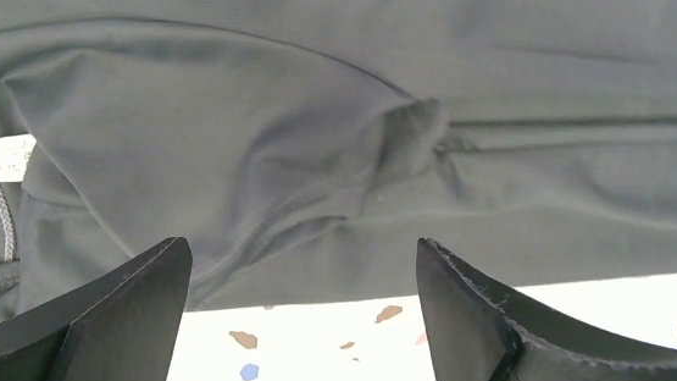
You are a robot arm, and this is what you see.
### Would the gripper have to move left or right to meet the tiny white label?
left

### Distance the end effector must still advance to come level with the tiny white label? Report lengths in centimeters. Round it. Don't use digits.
seven centimetres

